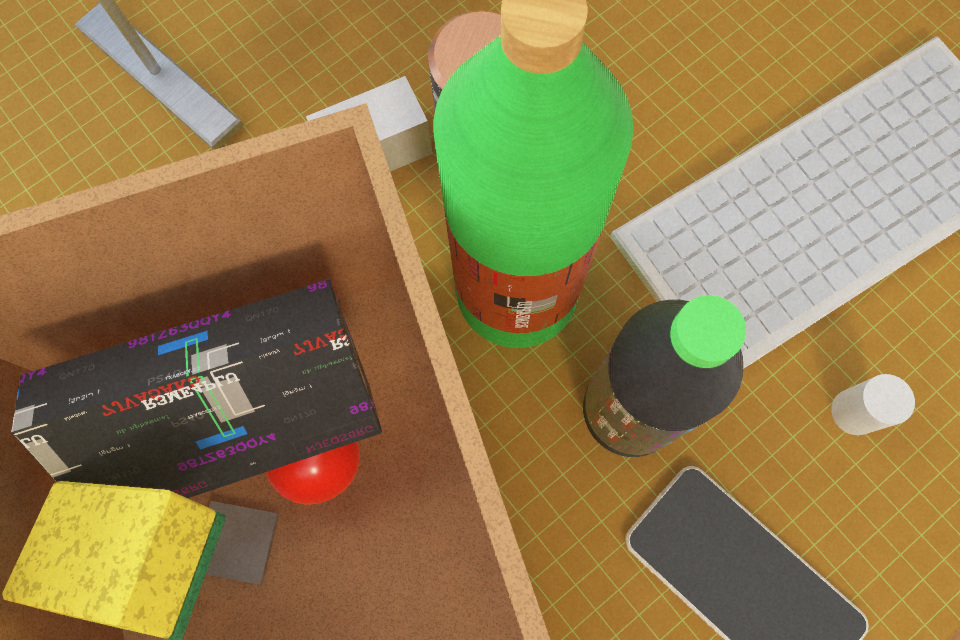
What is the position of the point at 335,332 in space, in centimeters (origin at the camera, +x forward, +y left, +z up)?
(41.3, 7.4, -0.6)

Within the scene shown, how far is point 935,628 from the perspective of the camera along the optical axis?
0.513m

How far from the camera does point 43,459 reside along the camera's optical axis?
41.1 centimetres

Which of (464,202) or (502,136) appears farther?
(464,202)

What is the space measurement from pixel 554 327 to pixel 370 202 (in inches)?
6.32

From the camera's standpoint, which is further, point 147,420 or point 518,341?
point 518,341

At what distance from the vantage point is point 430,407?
0.553 metres

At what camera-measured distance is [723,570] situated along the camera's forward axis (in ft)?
1.694

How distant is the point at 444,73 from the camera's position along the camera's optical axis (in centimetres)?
48.8

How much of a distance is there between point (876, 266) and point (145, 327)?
493mm

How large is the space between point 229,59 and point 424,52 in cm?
15.3

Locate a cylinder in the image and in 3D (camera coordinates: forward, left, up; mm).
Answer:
[873,405], at (503, -245, -53)

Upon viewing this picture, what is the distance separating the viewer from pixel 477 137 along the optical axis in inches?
12.86

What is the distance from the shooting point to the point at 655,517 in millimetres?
526

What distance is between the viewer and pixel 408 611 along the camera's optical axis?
1.697 ft

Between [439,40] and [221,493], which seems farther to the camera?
[221,493]

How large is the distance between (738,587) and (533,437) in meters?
0.161

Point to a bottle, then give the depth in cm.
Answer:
[666,374], 38.0 cm

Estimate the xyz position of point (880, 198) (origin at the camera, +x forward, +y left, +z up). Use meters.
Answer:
(0.575, -0.286, 0.087)
